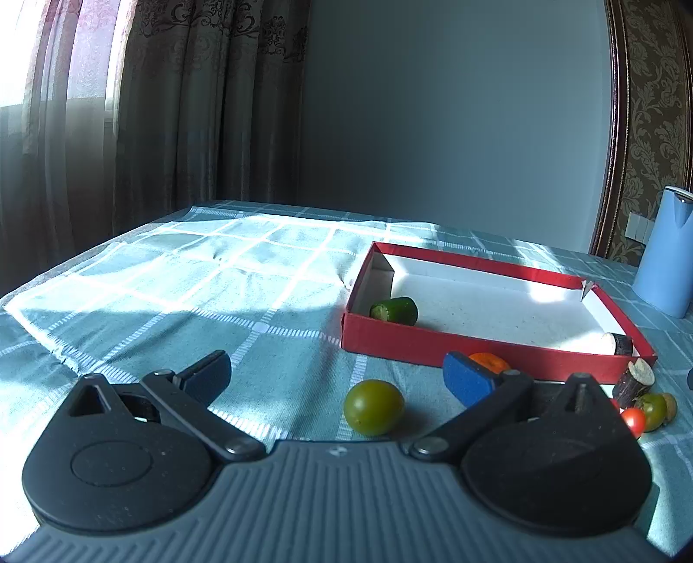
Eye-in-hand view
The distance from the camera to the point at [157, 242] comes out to 0.426 m.
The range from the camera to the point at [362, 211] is 1.308 m.
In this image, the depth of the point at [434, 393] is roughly 0.210 m.
